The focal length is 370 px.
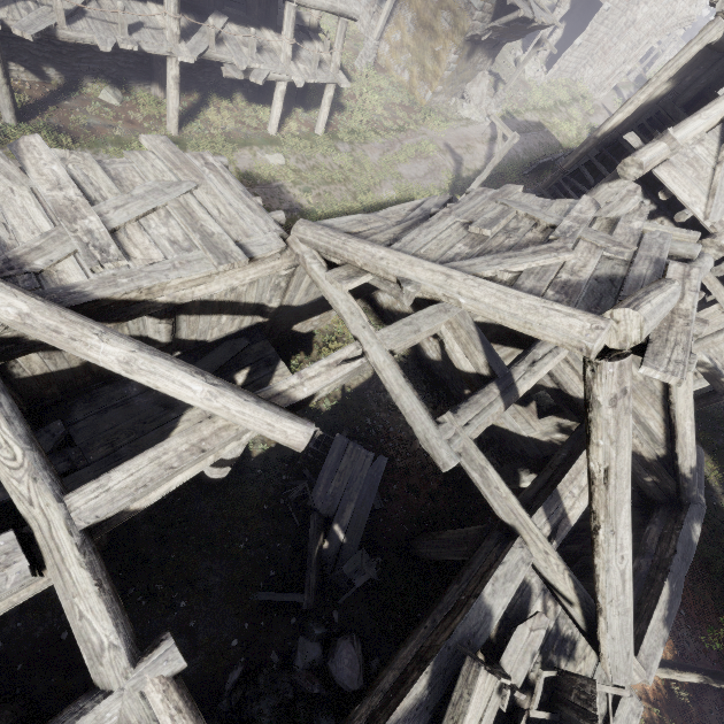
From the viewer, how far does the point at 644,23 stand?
104 feet

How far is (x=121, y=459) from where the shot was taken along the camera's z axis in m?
6.66

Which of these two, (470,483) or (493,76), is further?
(493,76)

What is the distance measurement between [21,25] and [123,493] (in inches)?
513

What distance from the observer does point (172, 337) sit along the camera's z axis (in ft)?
22.8

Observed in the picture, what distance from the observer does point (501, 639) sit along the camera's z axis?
5.08 meters

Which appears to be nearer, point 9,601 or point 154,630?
point 9,601

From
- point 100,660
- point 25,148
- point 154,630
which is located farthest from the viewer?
point 154,630

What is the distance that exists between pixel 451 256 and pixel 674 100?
666 inches

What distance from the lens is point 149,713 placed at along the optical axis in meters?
3.34

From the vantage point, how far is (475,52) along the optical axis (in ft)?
73.1

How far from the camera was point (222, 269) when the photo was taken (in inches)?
217

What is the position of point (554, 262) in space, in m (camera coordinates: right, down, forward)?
(2.73, -1.42, 5.23)

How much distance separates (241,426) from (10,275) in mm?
3315

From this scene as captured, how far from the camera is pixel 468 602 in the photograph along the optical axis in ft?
16.8

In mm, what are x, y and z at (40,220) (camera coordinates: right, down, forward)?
(-4471, -1978, 5094)

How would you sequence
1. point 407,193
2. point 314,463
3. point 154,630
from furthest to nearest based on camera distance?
point 407,193 > point 314,463 > point 154,630

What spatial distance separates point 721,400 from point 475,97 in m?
24.1

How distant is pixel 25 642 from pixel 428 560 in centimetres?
757

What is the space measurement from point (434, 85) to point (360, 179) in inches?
419

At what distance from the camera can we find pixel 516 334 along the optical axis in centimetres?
937

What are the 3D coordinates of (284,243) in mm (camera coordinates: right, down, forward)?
(-1353, -2075, 6390)

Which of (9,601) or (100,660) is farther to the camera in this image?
(9,601)
